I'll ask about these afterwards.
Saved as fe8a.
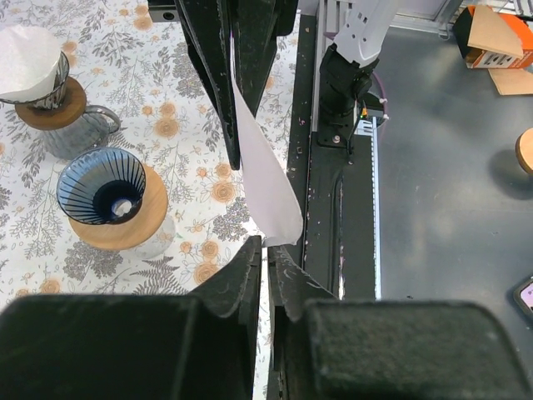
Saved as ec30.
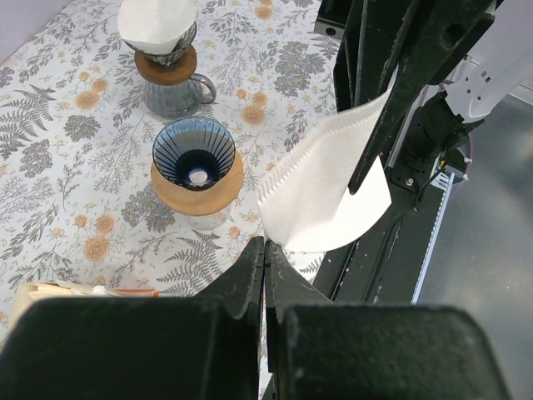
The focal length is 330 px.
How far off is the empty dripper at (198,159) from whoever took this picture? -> From the viewpoint of this photo, the empty dripper at (198,159) is 17.2 in away.
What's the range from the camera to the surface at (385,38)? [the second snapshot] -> The scene depth at the surface at (385,38) is 5.2 in.
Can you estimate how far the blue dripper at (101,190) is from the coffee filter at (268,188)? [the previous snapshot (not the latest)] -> The real-world distance between the coffee filter at (268,188) and the blue dripper at (101,190) is approximately 13.3 in.
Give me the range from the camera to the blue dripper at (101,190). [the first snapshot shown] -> The camera is separated from the blue dripper at (101,190) by 15.9 in.
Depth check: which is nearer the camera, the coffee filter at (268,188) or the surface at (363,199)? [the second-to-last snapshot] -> Looking at the coffee filter at (268,188) and the surface at (363,199), the camera sits closer to the coffee filter at (268,188).
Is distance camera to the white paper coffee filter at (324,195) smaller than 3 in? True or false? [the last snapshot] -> False.
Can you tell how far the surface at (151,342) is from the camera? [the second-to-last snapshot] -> Seen from the camera, the surface at (151,342) lies at a depth of 1.5 in.
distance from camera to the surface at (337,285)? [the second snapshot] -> Relative to the camera, the surface at (337,285) sits at a depth of 21.3 in.
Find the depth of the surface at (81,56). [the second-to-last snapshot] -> The surface at (81,56) sits 26.1 in from the camera.
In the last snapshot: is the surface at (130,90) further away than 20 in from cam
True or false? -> True.
